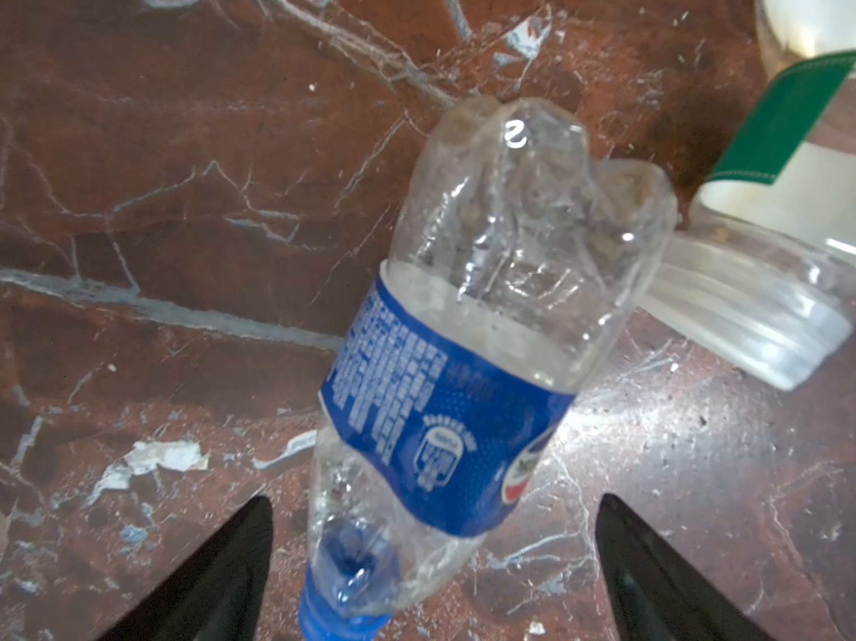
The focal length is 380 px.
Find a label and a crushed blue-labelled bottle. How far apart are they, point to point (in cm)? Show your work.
Label: at (448, 423), depth ≈ 8.0 cm
Crushed blue-labelled bottle: at (448, 462), depth ≈ 8.2 cm
Difference across the image ≈ 0.8 cm
Depth difference = 8.2 - 8.0 = 0.2 cm
Straight-line distance = √(difference across the image² + depth difference²) = √(0.8² + 0.2²) = 0.8 cm
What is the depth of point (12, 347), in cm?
13.8
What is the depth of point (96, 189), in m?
0.125
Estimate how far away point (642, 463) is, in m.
0.132
